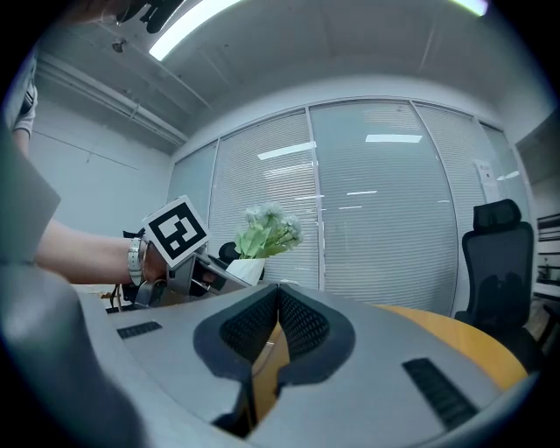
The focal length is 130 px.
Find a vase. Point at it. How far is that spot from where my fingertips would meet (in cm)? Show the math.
Where the fingertips would meet: pixel (272, 283), depth ≈ 10.7 cm
Vase: pixel (248, 269), depth ≈ 21.1 cm
Ahead = object depth − fingertip depth = 21.1 − 10.7 = 10.4 cm
Right of the fingertips ≈ -4.7 cm
Down from the fingertips ≈ 2.9 cm
Distance = √(ahead² + right² + down²) = √(10.4² + (-4.7)² + 2.9²) = 11.8 cm
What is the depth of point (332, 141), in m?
0.962
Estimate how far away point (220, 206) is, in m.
1.276
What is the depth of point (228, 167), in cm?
131.3
